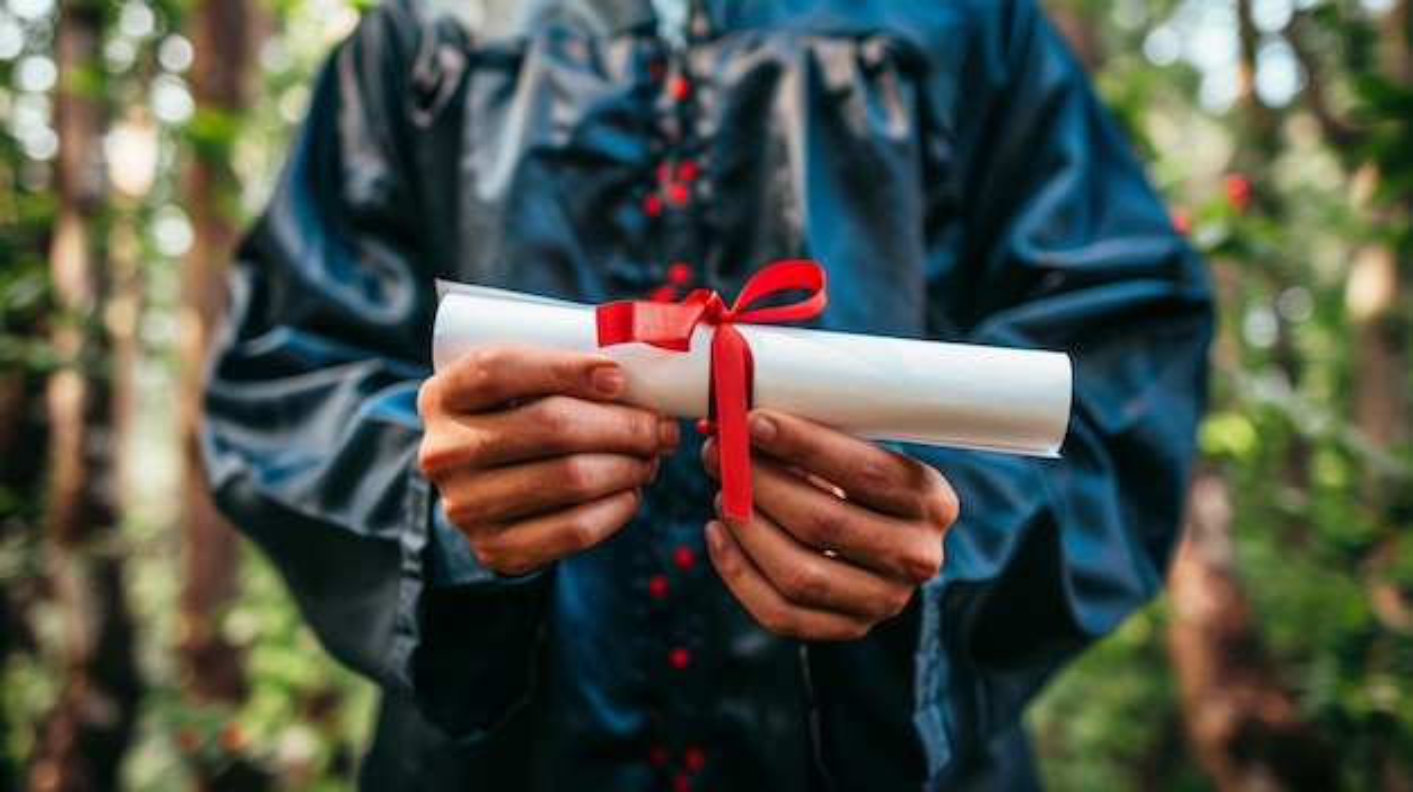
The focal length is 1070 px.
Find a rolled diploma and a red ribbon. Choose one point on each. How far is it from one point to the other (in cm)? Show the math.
Rolled diploma: at (800, 373), depth ~ 45.7 cm
Red ribbon: at (723, 350), depth ~ 45.4 cm
Difference in the image plane ~ 3.4 cm
Depth difference = 45.7 - 45.4 = 0.3 cm
Straight-line distance = sqrt(difference in the image plane**2 + depth difference**2) = sqrt(3.4**2 + 0.3**2) = 3.4 cm
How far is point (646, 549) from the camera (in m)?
0.63
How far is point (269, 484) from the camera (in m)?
0.62
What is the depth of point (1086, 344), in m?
0.63
